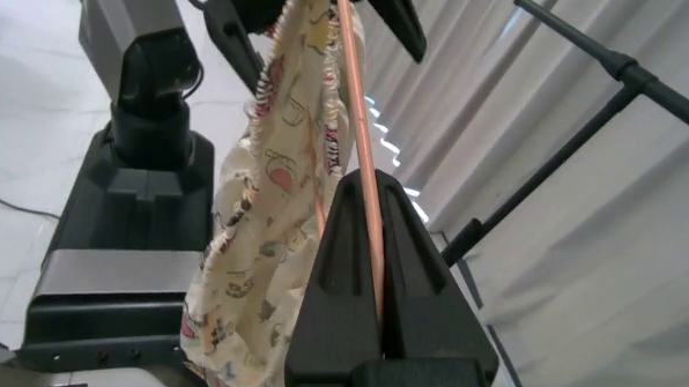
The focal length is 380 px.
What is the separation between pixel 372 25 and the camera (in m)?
2.896

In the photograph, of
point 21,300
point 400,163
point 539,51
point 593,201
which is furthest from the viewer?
point 400,163

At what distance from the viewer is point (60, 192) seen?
120.0 centimetres

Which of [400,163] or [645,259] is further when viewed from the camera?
[400,163]

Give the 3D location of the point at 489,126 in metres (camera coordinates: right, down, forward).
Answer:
(0.686, -0.319, 1.787)

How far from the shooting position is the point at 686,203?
1.148m

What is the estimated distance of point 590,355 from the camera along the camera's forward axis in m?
1.319

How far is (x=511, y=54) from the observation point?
1.732 meters

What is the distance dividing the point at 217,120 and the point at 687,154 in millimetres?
1863

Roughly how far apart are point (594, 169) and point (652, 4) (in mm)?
596

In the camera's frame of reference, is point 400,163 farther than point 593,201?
Yes

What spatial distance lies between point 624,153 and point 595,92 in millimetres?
279

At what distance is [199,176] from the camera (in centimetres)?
47.9

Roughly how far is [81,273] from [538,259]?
155.4 cm

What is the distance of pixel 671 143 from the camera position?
3.867 ft

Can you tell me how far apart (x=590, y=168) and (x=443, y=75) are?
1.026 meters

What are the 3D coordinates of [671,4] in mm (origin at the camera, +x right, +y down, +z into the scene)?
(1092, -635, 1258)

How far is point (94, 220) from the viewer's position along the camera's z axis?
1.270 ft

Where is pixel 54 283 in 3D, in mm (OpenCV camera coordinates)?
(-264, 82, 330)

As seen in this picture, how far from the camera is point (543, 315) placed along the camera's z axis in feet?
4.930

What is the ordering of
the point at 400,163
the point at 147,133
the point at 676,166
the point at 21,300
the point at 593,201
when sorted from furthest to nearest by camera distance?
the point at 400,163, the point at 593,201, the point at 676,166, the point at 21,300, the point at 147,133

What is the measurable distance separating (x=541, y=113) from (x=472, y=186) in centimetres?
44.9

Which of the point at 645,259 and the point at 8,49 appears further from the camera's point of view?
the point at 8,49
